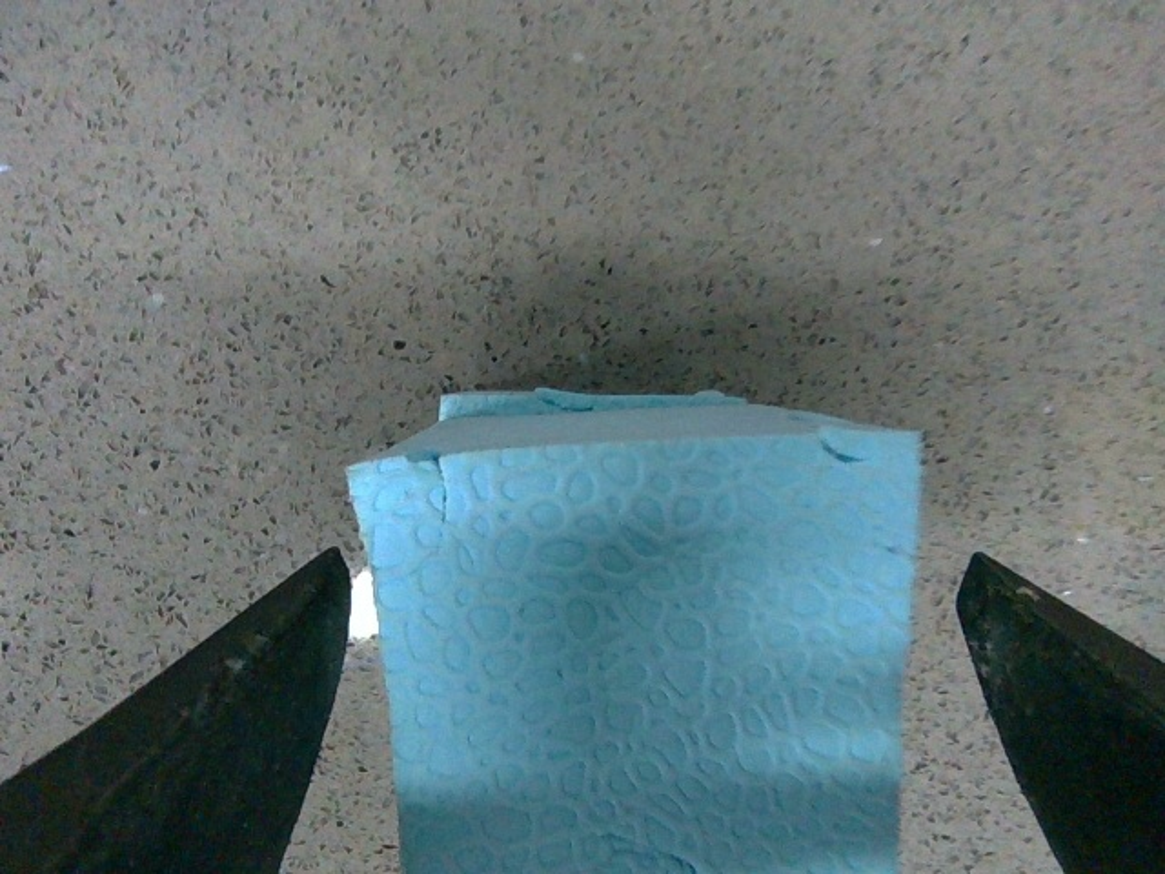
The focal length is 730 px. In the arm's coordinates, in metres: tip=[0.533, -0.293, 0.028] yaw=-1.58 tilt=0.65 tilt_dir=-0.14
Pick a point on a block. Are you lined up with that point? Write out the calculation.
Block: at (645, 596)
Going straight down, the gripper lands at: (654, 579)
Error right in the picture: about -0.007 m
Error up in the picture: about 0.000 m
Picture right, in the arm's axes = (cos(yaw), sin(yaw)) = (cos(-1.58), sin(-1.58)) = (-0.009, -1.000)
Picture up, in the arm's axes = (-sin(yaw), cos(yaw)) = (1.000, -0.009)
Move = error right * picture right + error up * picture up = -0.007 * (-0.009, -1.000) + 0.000 * (1.000, -0.009) = (0.000, 0.007) m
New position = tip + move = (0.533, -0.293) + (0.000, 0.007) = (0.533, -0.286) m
Length of the move = sqrt(0.000^2 + 0.007^2) = 0.007 m
Lined up (within 0.02 m)? 0.007 < 0.02, so yes
